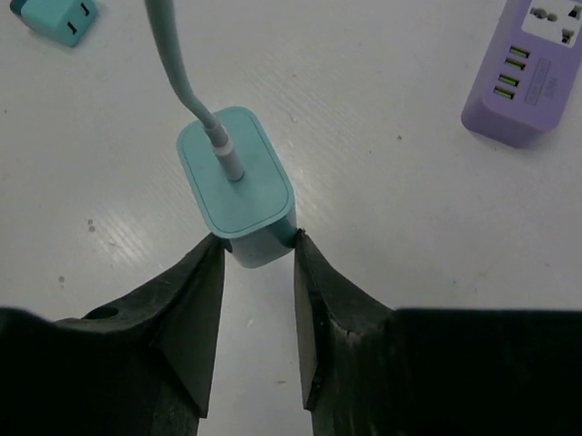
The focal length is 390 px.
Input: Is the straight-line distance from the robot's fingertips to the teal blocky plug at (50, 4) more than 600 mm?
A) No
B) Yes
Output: A
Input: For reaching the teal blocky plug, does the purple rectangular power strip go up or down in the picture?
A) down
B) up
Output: B
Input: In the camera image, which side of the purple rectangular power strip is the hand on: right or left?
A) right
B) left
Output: B
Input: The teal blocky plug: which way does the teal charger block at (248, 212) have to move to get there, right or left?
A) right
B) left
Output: B
